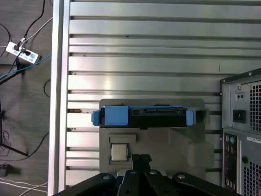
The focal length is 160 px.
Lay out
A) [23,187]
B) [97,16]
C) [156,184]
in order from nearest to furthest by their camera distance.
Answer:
[156,184] < [97,16] < [23,187]

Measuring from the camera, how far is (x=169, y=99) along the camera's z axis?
13.22 inches

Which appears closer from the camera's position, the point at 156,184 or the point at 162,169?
the point at 156,184

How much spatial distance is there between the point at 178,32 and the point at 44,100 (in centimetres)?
112.5

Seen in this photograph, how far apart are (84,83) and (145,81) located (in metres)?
0.129

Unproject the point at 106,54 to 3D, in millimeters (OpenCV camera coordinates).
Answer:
(-50, -96, 347)

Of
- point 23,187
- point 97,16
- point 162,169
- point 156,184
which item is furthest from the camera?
point 23,187

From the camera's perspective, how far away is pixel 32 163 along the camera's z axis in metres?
1.172

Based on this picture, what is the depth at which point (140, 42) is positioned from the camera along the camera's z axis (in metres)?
0.347

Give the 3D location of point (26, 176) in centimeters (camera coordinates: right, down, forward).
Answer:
(-75.2, 55.8, 116.9)

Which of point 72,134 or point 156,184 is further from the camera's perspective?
point 72,134

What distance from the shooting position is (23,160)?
1171 mm

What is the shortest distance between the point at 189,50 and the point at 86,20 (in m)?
0.231

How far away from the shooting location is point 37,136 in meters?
1.178

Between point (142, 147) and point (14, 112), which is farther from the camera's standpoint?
point (14, 112)

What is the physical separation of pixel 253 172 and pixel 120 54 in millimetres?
314

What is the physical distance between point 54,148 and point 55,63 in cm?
17.9

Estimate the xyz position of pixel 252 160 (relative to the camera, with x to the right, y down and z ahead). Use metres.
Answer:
(0.192, 0.093, 0.249)

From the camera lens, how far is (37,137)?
117.8cm

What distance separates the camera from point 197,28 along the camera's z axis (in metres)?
0.347

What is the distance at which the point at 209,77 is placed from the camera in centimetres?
34.3

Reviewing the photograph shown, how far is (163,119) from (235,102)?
21.1 cm

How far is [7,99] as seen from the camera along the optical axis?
3.867 ft
